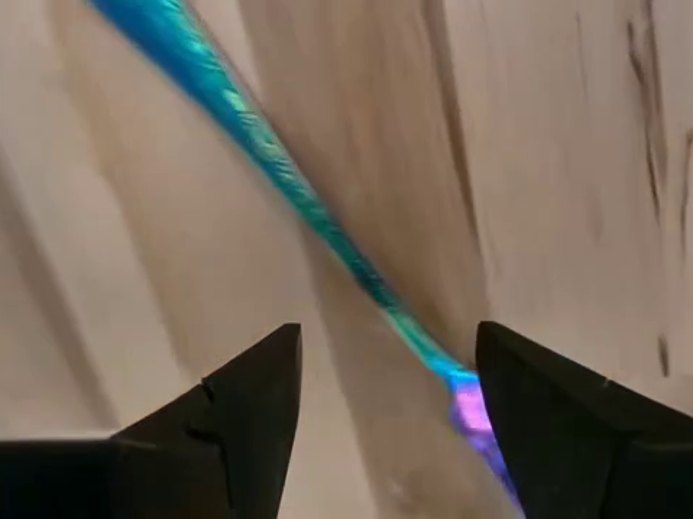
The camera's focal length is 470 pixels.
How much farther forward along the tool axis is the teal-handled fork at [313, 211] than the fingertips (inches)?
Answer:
0.9 inches
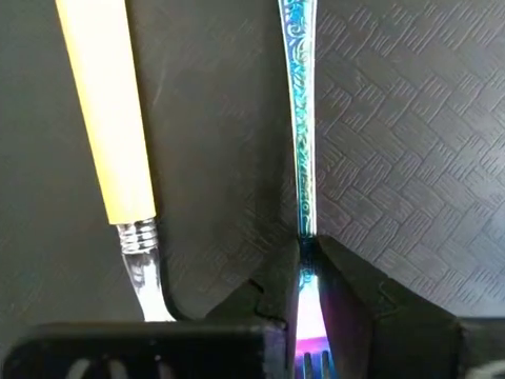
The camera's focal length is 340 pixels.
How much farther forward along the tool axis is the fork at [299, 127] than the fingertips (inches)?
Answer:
0.3 inches
